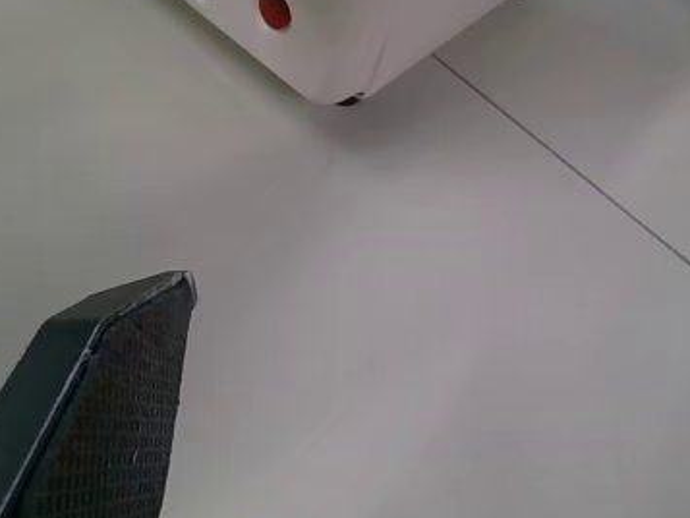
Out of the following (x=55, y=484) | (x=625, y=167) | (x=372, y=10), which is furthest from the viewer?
(x=625, y=167)

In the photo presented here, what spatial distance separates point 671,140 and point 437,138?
0.118m

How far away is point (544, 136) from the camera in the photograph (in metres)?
0.314

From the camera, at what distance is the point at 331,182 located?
264 mm

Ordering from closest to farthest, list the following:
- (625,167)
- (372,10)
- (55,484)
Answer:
(55,484) < (372,10) < (625,167)

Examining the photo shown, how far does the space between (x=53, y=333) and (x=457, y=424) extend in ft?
0.525

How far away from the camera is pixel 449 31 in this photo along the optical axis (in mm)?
287

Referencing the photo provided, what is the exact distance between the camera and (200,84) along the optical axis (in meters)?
0.274

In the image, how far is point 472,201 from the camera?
0.279m

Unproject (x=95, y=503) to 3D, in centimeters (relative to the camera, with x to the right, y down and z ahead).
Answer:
(-2.3, 2.2, 7.0)

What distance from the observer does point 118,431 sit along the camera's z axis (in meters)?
0.075

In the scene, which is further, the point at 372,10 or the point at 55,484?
the point at 372,10

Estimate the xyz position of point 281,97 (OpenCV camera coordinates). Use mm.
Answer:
(-23, -59, 281)

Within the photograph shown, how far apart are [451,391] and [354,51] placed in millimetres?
108

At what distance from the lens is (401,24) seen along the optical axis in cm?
24.8

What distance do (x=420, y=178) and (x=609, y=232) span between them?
3.03 inches

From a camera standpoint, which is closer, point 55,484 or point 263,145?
point 55,484

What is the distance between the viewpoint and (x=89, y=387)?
0.228 ft

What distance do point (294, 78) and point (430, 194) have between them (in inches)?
2.50

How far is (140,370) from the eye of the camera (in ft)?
0.270

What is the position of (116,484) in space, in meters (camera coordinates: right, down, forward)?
(-0.022, 0.022, 0.074)

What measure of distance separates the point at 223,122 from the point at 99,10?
0.067 m

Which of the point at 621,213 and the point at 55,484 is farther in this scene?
the point at 621,213
